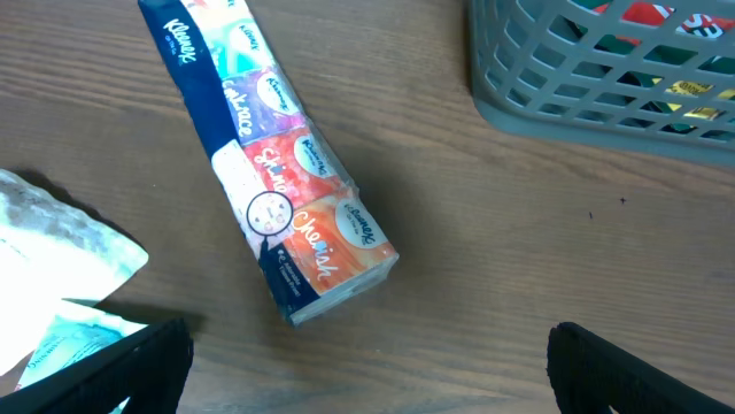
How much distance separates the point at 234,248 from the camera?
264mm

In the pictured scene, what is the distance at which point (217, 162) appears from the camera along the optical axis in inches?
9.05

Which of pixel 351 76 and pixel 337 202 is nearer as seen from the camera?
pixel 337 202

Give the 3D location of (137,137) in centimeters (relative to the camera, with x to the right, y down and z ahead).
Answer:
(-18.1, -5.4, 28.8)

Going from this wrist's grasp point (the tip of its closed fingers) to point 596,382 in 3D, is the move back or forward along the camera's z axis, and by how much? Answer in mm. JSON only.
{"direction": "back", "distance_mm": 20}

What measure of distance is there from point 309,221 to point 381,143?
0.12 metres

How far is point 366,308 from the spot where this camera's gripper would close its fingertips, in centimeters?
16.8

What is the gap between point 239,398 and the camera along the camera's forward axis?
0.23m

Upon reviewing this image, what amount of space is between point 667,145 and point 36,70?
1.787ft

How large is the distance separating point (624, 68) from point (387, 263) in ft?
0.65

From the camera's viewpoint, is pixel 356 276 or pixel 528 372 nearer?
pixel 356 276

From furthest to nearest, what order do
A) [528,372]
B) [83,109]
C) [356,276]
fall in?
[83,109], [528,372], [356,276]

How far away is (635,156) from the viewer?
1.136 ft

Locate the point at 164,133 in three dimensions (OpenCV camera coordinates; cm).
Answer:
(-16.2, -5.8, 29.3)

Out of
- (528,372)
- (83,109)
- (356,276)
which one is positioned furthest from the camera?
(83,109)

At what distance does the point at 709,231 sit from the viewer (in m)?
0.32

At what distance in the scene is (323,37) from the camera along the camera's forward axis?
356 mm

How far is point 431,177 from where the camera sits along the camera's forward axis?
30.9cm

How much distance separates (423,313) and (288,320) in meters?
0.10

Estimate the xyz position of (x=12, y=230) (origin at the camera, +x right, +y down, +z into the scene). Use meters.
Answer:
(-0.206, 0.013, 0.212)

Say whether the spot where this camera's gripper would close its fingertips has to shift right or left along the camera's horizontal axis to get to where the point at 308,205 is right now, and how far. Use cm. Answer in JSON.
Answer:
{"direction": "left", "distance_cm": 3.6}

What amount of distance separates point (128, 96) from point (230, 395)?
24.7cm

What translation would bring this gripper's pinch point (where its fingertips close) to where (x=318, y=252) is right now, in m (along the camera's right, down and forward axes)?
(-0.028, -0.008, 0.117)

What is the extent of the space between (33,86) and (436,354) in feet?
1.22

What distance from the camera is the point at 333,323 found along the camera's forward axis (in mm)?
253

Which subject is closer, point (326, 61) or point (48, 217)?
point (48, 217)

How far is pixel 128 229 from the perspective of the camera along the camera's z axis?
10.22 inches
